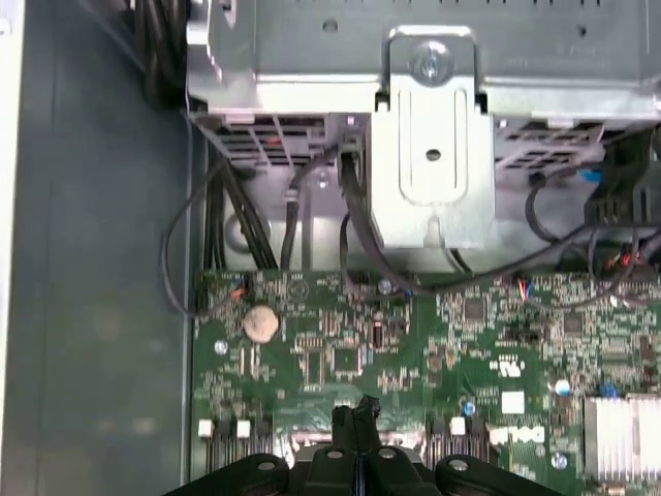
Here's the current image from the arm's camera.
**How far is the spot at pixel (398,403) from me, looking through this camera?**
0.236 metres

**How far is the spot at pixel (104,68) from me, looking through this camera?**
0.149 metres

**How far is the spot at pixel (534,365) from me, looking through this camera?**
0.237 metres

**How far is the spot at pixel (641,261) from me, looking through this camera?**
0.235 metres

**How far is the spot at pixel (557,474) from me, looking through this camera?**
0.234 metres

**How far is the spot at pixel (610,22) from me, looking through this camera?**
0.162 metres

